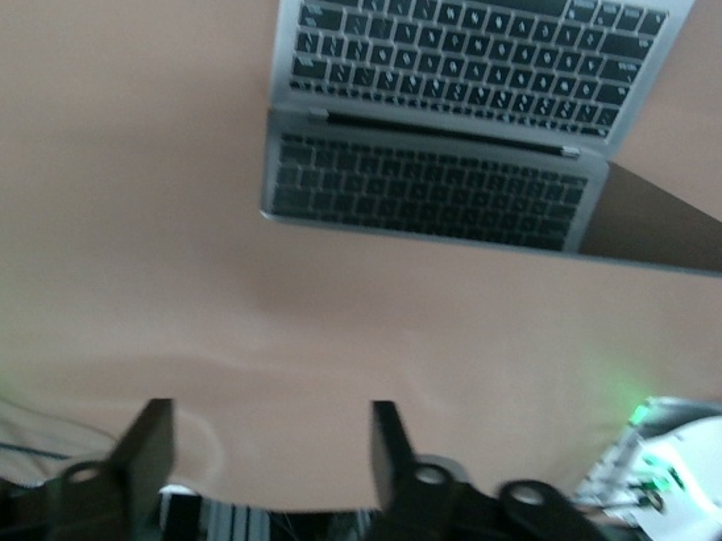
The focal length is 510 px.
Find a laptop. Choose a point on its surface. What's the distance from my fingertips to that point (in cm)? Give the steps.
Where the fingertips would meet: pixel (272, 423), depth: about 16.4 cm
Laptop: pixel (468, 54), depth: about 38.9 cm
Forward = object depth - fingertip depth = 38.9 - 16.4 = 22.5 cm
Right of the fingertips: about 13.6 cm
Down from the fingertips: about -19.7 cm
Distance = sqrt(forward^2 + right^2 + down^2) = sqrt(22.5^2 + 13.6^2 + (-19.7)^2) = 32.9 cm
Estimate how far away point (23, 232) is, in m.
0.46
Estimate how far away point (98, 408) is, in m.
0.58
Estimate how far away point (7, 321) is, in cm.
51.1
